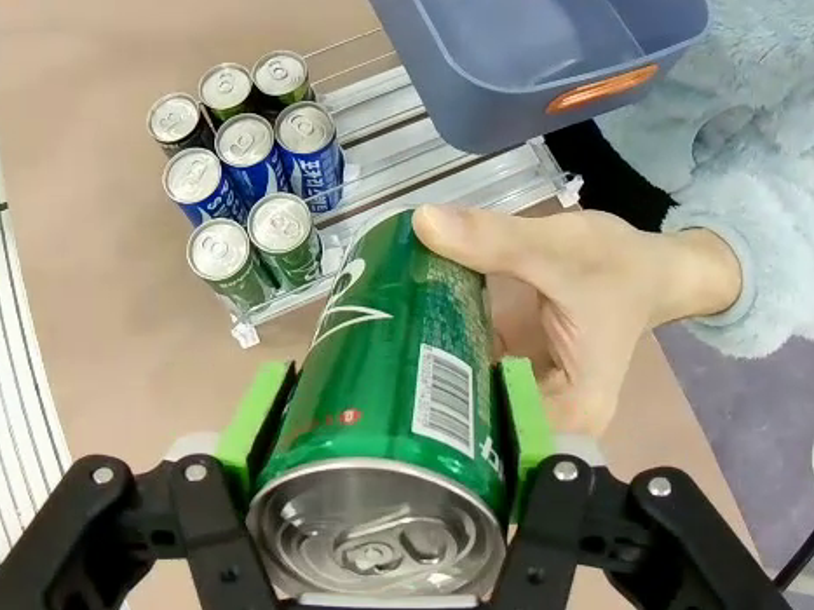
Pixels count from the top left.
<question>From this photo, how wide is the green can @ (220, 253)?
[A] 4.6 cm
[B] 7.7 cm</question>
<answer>A</answer>
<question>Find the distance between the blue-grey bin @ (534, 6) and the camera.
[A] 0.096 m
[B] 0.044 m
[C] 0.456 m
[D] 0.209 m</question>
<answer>C</answer>
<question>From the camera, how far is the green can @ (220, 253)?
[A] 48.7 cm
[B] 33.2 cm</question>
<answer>A</answer>
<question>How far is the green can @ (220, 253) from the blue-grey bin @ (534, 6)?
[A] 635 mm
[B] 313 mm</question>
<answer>B</answer>
